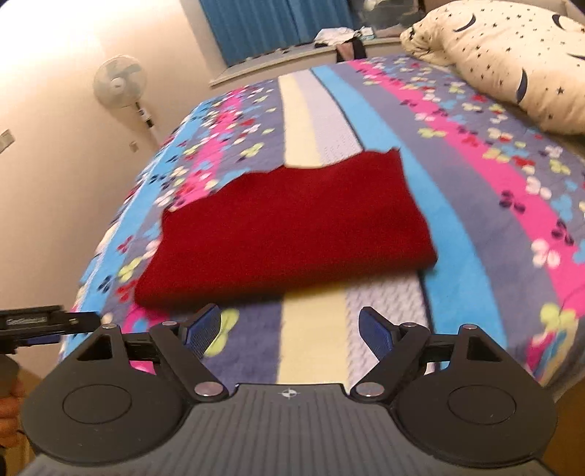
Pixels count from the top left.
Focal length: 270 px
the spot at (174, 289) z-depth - 43.2 cm
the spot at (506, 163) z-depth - 47.8 cm
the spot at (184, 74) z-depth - 180.4 cm
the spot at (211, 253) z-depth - 47.6 cm
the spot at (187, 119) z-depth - 135.3 cm
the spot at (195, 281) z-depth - 43.6 cm
